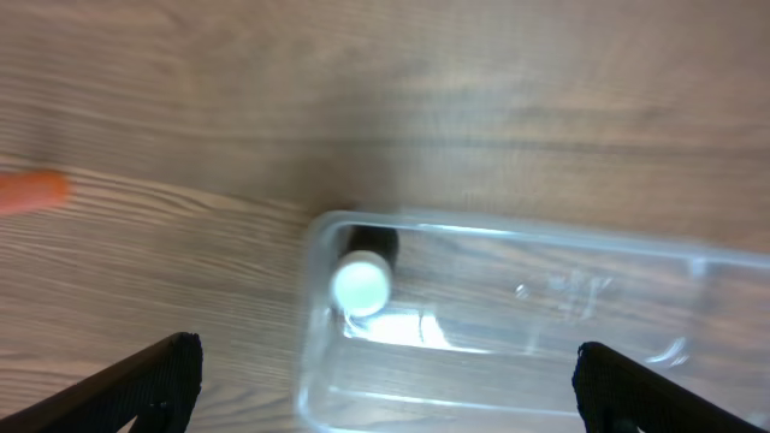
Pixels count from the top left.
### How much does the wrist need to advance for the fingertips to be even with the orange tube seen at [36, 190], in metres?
Around 0.182 m

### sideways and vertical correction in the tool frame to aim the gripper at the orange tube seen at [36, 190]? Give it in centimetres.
24.7 cm to the left / 3.1 cm down

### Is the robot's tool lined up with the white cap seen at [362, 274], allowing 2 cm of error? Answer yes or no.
No

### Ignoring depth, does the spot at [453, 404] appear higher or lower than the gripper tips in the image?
Lower

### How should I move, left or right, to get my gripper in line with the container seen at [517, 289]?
Right

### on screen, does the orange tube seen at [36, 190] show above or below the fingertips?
Above

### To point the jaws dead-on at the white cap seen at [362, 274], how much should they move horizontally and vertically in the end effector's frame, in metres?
0.011 m to the left / 0.038 m down

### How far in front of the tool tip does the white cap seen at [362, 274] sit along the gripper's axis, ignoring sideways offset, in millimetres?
Around 91 mm

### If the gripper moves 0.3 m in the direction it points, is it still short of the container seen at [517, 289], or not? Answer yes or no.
No

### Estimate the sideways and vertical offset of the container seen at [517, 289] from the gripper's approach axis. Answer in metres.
0.107 m to the right / 0.120 m down

